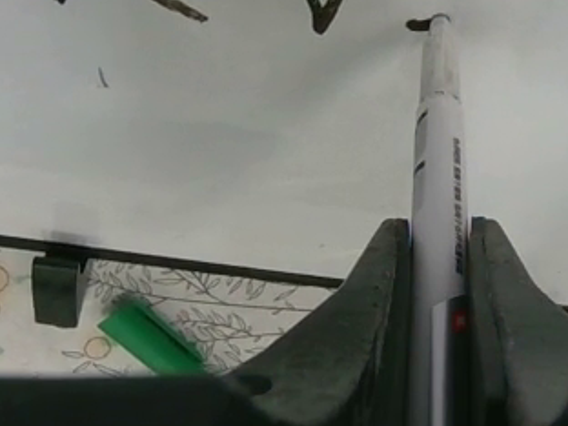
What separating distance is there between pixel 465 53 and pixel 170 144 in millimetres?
87

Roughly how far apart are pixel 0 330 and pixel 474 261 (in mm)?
221

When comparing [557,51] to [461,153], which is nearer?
[461,153]

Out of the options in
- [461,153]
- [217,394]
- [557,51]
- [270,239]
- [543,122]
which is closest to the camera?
[217,394]

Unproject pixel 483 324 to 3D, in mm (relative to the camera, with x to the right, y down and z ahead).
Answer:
(23, 13, 91)

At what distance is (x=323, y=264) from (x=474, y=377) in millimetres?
174

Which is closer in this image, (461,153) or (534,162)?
(461,153)

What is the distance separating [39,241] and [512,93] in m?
0.160

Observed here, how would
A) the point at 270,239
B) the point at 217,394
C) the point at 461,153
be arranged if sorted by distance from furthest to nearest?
1. the point at 270,239
2. the point at 461,153
3. the point at 217,394

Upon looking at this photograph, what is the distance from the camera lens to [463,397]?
3.87 inches

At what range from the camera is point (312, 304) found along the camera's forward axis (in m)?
0.299

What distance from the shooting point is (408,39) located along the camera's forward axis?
182 millimetres

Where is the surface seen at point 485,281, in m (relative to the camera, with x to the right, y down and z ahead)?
(0.028, 0.009, 0.106)

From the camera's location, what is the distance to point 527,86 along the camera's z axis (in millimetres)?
188

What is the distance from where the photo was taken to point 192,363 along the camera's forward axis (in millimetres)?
293

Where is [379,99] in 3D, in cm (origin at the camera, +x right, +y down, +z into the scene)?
(2.5, -2.9, 20.0)

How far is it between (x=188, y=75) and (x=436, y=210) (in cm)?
9.2

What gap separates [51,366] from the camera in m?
0.300

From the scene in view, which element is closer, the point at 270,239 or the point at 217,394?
the point at 217,394

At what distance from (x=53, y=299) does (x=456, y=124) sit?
0.554ft

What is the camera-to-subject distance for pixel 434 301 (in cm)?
11.4

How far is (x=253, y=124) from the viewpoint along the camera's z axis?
0.214 meters

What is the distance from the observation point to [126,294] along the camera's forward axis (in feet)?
0.975
